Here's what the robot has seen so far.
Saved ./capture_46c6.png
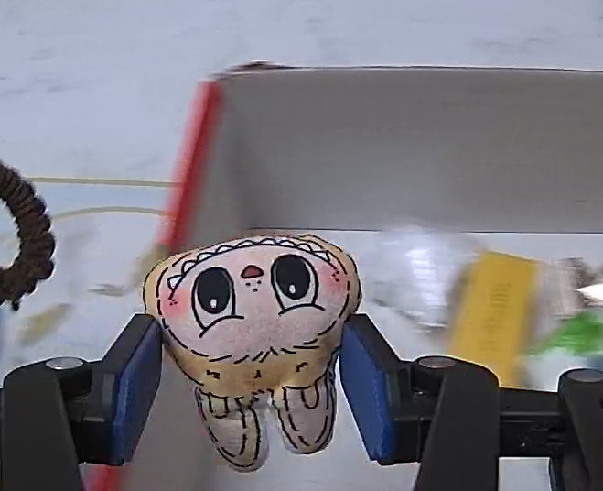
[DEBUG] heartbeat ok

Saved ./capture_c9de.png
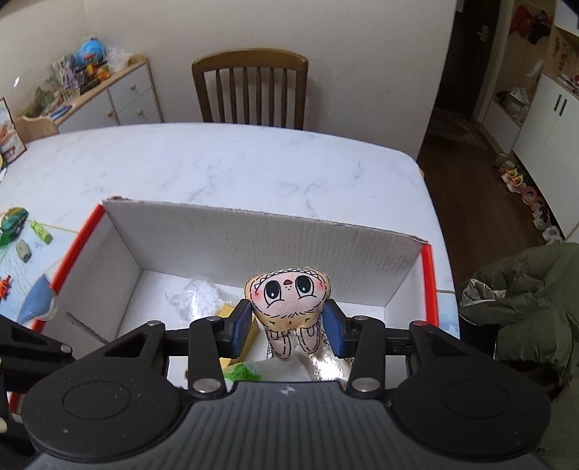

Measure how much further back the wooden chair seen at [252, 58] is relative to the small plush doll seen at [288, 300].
68.1 centimetres.
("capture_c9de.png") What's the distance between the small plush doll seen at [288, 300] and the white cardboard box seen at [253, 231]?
7.6 centimetres.
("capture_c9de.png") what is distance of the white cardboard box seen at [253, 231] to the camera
20.3 centimetres.
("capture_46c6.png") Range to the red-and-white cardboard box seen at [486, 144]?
31.2 centimetres.
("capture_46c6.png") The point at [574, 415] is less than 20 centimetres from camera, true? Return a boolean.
True
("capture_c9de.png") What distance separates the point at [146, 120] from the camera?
105.4 centimetres.
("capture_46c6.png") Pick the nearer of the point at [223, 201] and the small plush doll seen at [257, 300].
The small plush doll seen at [257, 300].
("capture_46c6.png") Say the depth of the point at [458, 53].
45.3 centimetres.
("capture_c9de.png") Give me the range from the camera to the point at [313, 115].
108.8 centimetres.
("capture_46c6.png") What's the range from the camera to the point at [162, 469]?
24.0 centimetres.
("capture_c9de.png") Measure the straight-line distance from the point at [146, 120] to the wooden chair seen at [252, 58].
58.8 centimetres.
